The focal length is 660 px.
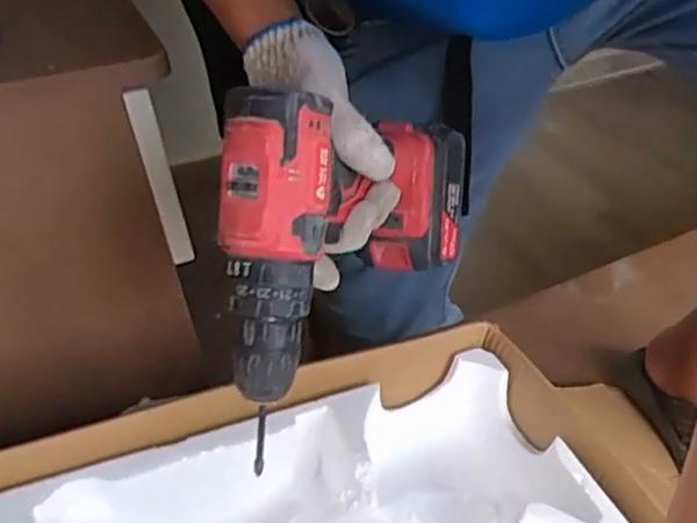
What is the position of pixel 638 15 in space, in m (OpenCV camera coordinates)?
(0.217, -0.181, 0.478)

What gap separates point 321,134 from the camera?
354mm

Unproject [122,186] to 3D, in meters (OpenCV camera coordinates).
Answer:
(-0.171, -0.056, 0.545)

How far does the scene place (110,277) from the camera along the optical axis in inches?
22.49

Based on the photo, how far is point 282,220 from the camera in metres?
0.345

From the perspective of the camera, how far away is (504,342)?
0.558 meters

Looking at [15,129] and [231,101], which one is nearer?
[231,101]

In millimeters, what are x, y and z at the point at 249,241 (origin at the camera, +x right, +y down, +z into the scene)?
(-47, -9, 344)

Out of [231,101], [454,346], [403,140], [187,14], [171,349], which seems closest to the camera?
[231,101]

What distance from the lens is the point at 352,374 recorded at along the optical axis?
1.738 feet

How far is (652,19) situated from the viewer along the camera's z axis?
46.9 centimetres

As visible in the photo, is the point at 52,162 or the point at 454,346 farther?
the point at 454,346

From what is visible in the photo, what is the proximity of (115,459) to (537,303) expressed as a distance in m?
0.593

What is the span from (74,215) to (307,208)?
0.822ft

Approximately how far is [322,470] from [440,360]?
0.136m

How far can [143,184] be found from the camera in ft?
1.853

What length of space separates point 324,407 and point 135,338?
21.2 centimetres

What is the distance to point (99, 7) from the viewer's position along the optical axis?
623mm

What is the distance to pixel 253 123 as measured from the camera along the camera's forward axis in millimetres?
341

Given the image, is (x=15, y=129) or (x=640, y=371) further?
(x=640, y=371)

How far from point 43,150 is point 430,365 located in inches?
13.08

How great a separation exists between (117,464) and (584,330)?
62.0cm

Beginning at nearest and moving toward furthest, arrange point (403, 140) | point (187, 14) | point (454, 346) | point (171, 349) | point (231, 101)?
point (231, 101) → point (403, 140) → point (454, 346) → point (171, 349) → point (187, 14)
